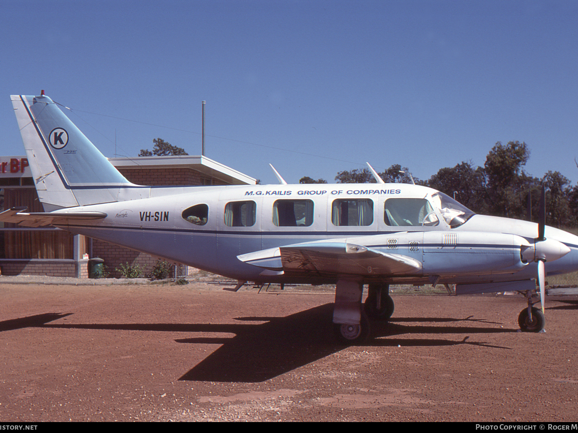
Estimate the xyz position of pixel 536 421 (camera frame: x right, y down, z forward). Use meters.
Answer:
(2.36, 1.95, 4.22)

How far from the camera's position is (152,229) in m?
9.10

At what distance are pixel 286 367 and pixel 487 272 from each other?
3538mm

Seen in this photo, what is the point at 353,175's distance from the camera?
46710 millimetres

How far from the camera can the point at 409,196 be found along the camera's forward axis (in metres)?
8.09

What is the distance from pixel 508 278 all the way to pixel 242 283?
4.92 metres

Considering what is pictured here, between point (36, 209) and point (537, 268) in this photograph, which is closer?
point (537, 268)

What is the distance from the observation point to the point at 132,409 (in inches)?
189

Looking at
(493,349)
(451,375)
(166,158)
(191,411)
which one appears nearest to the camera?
(191,411)

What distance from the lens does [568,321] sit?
30.1 feet

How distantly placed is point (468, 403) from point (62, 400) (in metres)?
4.52

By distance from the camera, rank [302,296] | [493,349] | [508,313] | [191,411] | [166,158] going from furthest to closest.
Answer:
[166,158], [302,296], [508,313], [493,349], [191,411]

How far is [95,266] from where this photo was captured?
1720 cm

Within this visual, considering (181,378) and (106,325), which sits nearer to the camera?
(181,378)

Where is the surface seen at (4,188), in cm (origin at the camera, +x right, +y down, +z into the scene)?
(-1128, -110, 1797)

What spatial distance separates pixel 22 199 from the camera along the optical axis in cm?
1786

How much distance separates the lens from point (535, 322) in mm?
8123

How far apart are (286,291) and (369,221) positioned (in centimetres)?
721

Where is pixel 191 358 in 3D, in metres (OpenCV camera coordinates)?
(-1.51, 2.20, 6.96)

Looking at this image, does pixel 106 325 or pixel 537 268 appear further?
pixel 106 325

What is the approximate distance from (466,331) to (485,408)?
4.15 meters

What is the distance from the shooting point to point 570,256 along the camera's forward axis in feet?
25.0

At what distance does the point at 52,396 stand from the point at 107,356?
1.79 m
